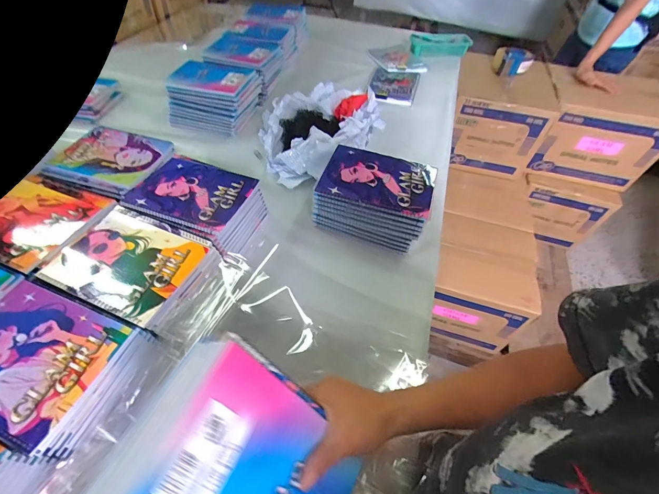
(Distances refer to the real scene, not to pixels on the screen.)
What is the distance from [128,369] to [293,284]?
26.4cm

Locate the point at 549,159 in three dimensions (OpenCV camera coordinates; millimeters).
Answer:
(831, -334, 1279)

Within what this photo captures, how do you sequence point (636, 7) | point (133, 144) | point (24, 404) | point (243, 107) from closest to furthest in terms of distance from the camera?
point (24, 404)
point (133, 144)
point (243, 107)
point (636, 7)

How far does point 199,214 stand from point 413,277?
15.38 inches

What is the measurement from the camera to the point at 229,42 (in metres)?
0.958

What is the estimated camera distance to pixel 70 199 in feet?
1.762

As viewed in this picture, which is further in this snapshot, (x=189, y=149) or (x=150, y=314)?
(x=189, y=149)

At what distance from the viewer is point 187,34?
154.2 centimetres

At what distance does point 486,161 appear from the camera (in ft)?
4.279

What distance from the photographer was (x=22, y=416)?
327 millimetres

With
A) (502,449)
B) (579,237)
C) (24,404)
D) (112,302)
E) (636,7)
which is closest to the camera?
(502,449)

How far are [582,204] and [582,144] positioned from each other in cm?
24.6

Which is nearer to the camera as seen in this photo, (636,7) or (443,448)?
(443,448)

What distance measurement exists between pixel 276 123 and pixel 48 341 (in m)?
0.624

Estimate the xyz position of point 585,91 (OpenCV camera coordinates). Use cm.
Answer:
(89.7, -55.0, 118.9)

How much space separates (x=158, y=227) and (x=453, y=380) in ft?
1.552

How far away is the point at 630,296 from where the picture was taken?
26.1 centimetres

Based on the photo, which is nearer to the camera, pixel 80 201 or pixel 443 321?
pixel 80 201

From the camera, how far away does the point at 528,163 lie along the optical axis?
1308mm

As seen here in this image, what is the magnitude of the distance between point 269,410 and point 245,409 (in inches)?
0.89

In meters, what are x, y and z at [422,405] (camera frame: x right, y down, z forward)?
(0.093, 0.160, 0.335)

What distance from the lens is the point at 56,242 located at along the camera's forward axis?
0.479 metres

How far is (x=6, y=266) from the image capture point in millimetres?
436
